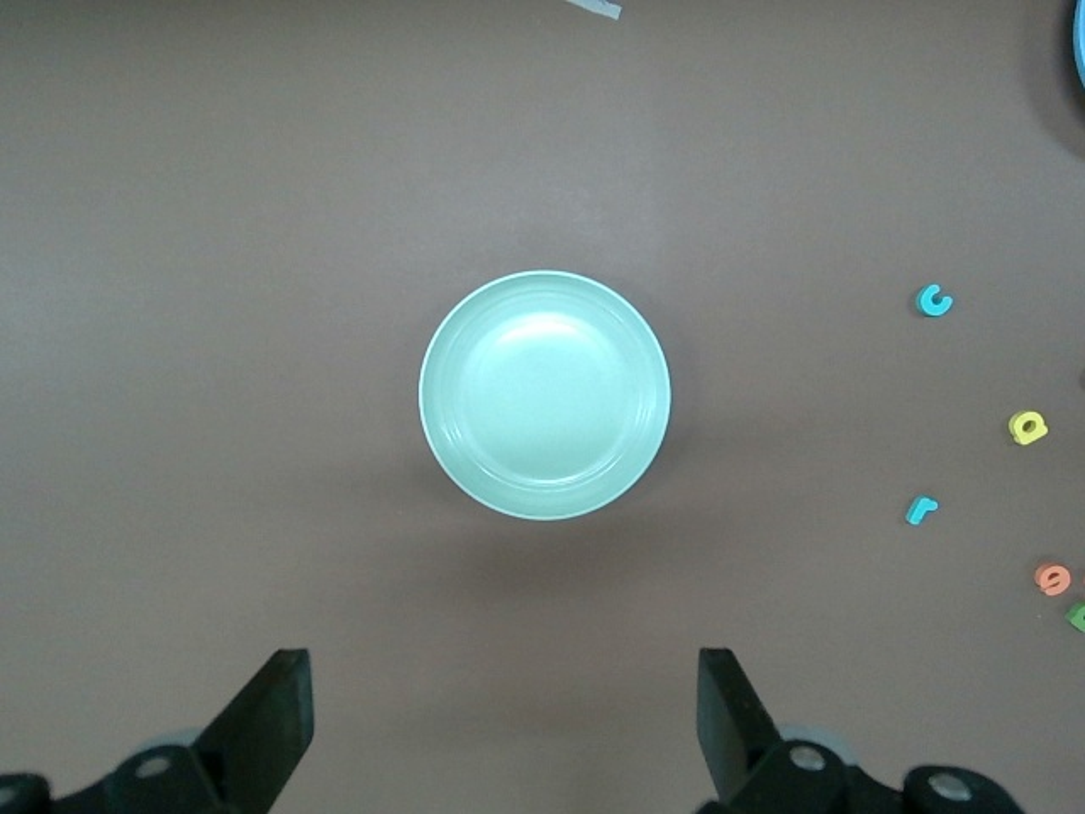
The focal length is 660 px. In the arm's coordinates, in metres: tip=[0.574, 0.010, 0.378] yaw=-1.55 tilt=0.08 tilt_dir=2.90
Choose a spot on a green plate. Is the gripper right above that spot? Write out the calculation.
Green plate: pixel (545, 395)
Spot straight below the gripper: (545, 414)
Gap right in the picture ≈ 0.000 m
Gap up in the picture ≈ 0.015 m
Picture right, in the arm's axes = (cos(yaw), sin(yaw)) = (cos(-1.55), sin(-1.55)) = (0.021, -1.000)
Picture up, in the arm's axes = (-sin(yaw), cos(yaw)) = (1.000, 0.021)
Move = gap right × picture right + gap up × picture up = 0.000 × (0.021, -1.000) + 0.015 × (1.000, 0.021) = (0.015, 0.000) m
New position = tip + move = (0.574, 0.010) + (0.015, 0.000) = (0.589, 0.010) m
Length of the move = √(0.015² + 0.000²) = 0.015 m
Lined up (within 0.02 m)? 0.015 < 0.02, so yes
